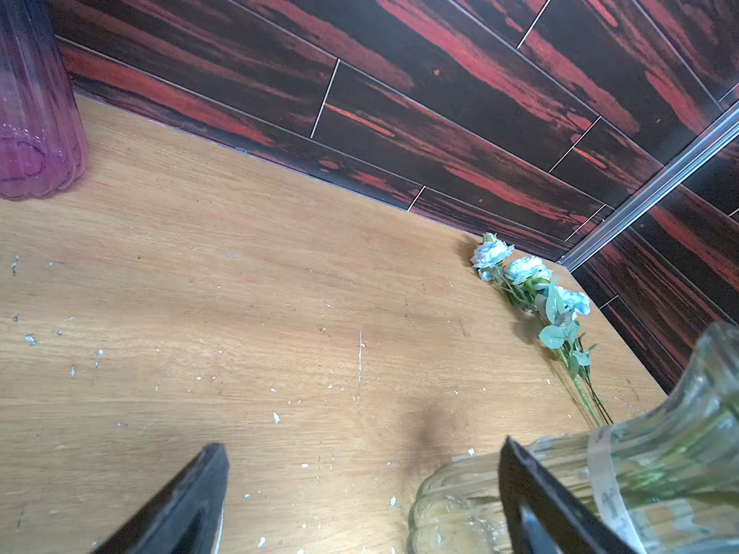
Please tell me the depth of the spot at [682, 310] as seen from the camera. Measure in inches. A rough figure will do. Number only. 25
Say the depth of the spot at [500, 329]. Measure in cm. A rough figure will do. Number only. 47
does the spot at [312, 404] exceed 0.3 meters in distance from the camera No.
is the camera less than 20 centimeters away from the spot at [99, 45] No.
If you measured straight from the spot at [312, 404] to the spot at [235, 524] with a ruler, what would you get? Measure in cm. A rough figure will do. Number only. 9
